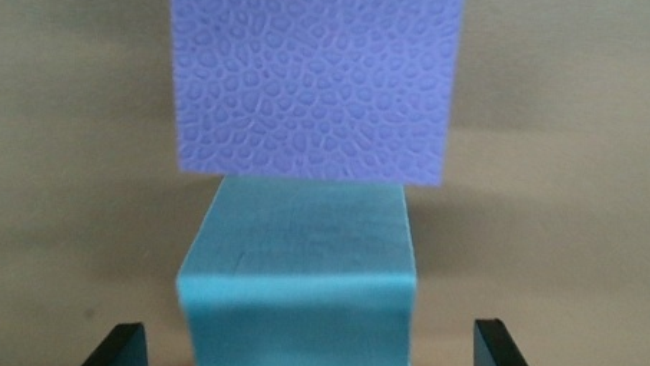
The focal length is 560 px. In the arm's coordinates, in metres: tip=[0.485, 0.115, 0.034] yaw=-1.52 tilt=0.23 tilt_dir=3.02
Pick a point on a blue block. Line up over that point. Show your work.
Blue block: pixel (302, 323)
Going straight down, the gripper lands at: (311, 332)
Error right in the image ~ 0.000 m
Error up in the image ~ 0.021 m
Image right, in the arm's axes = (cos(yaw), sin(yaw)) = (cos(-1.52), sin(-1.52)) = (0.051, -0.999)
Image up, in the arm's axes = (-sin(yaw), cos(yaw)) = (0.999, 0.051)
Move = error right * image right + error up * image up = 0.000 * (0.051, -0.999) + 0.021 * (0.999, 0.051) = (0.021, 0.001) m
Target = tip + move = (0.485, 0.115) + (0.021, 0.001) = (0.506, 0.116) m
Distance to move = sqrt(0.021**2 + 0.001**2) = 0.021 m
Lined up before the move (within 0.02 m)? 0.021 >= 0.02, so no
